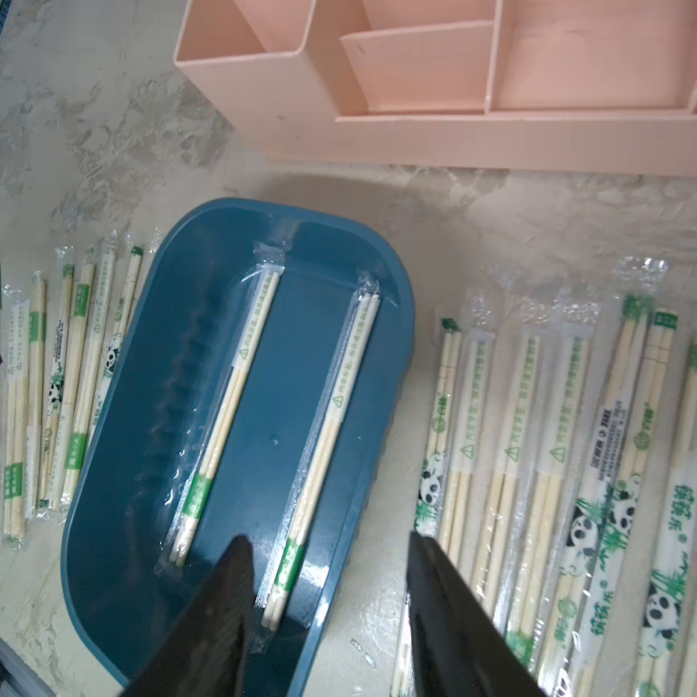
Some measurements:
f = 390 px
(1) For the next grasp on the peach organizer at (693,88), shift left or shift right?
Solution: right
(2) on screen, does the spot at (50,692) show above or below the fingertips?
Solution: below
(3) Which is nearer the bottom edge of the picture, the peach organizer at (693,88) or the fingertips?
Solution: the fingertips
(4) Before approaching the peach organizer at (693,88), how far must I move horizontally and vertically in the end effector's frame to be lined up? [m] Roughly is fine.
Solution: 0.15 meters right; 0.10 meters up
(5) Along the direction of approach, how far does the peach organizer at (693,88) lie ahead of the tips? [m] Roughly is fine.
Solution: 0.13 meters
